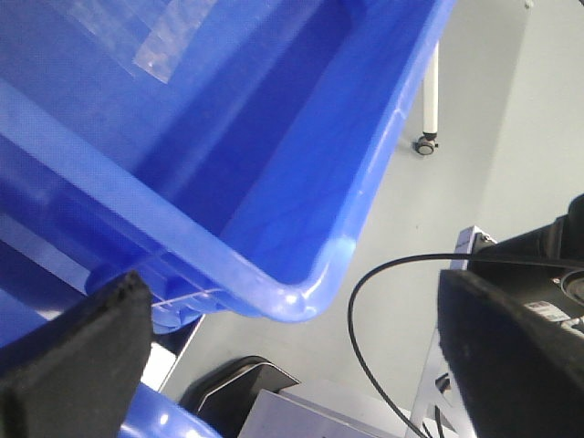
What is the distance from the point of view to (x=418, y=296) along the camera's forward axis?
1.425 metres

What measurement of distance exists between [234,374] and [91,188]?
3.085 feet

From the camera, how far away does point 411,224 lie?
5.048ft

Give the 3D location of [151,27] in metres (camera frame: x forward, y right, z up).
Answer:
(0.379, -0.119, 0.144)

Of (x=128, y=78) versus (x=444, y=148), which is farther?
(x=444, y=148)

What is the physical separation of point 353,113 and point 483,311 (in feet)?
0.752

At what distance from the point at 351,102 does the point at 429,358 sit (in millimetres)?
336

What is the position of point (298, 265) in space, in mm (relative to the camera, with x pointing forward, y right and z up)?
(207, 3, -31)

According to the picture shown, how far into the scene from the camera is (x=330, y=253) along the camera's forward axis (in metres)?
0.202

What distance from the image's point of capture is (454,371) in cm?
10.1

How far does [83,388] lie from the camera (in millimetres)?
77

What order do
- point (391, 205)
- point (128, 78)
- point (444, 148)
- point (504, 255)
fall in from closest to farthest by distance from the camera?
point (128, 78) → point (504, 255) → point (391, 205) → point (444, 148)

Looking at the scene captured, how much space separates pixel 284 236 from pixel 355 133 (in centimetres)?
7.8

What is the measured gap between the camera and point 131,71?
35.7cm

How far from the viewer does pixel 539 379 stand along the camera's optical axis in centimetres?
7.3

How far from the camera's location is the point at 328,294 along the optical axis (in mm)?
193

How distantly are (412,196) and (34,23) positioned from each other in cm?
140.6

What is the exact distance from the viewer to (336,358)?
1.232 metres

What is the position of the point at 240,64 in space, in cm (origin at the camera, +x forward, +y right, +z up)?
(42.0, -4.9, 12.6)

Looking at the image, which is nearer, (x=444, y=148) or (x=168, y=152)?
(x=168, y=152)

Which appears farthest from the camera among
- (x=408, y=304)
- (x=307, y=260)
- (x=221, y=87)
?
(x=408, y=304)

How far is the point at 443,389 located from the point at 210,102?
0.407 meters
